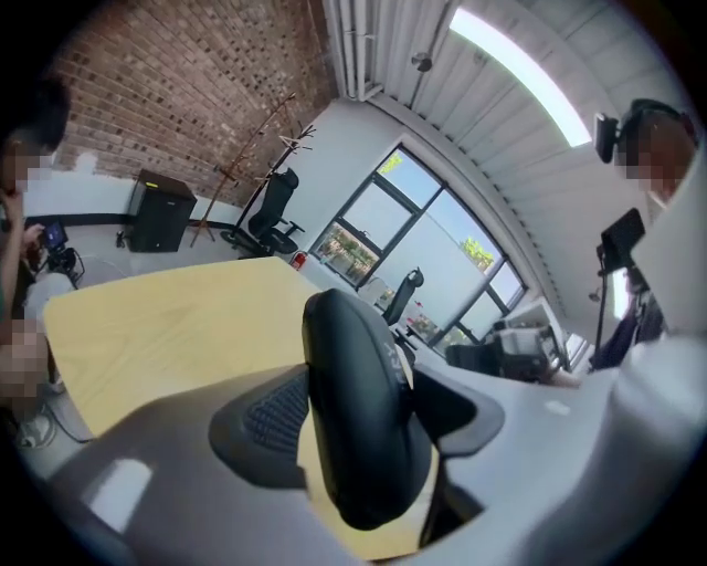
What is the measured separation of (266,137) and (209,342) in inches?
89.97

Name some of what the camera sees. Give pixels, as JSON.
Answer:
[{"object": "brick wall", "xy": [166, 100]}]

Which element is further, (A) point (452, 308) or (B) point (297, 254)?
(A) point (452, 308)

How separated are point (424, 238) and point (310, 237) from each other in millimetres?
1566

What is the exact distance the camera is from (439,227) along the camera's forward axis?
2.202 meters

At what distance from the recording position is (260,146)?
1.436 meters

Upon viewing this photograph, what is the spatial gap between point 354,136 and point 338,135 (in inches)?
8.09

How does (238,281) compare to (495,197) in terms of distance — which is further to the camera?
(495,197)

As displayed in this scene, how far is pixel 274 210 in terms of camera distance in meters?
1.648

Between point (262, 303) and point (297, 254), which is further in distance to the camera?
point (297, 254)

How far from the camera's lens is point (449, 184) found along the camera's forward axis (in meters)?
2.026

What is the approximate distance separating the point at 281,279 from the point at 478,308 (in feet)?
9.870

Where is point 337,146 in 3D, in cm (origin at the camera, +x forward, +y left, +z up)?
(181.1, 26.7, 175.1)

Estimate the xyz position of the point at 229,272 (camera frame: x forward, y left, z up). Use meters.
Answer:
(0.309, 0.280, 0.019)

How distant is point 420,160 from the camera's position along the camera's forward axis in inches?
79.12

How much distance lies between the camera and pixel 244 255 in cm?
171.2

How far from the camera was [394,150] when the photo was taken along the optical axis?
200.6 centimetres

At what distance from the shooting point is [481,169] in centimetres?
165.9
